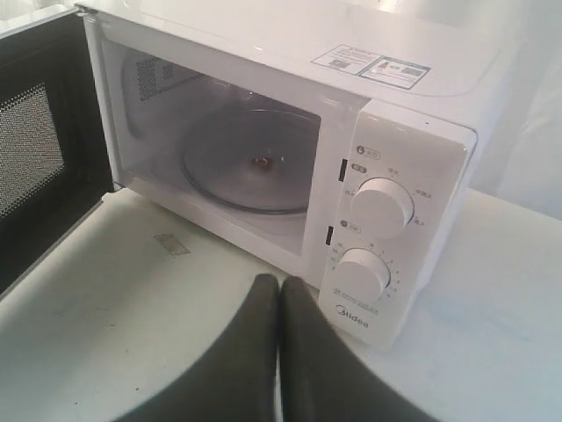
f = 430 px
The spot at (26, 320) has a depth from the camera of 0.440 meters.
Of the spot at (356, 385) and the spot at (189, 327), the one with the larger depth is the spot at (189, 327).
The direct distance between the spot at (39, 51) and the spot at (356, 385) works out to 0.437 meters.
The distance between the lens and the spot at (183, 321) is 0.449 meters.
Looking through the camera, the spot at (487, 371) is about 0.427 meters away.
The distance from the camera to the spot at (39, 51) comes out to 0.402 meters.
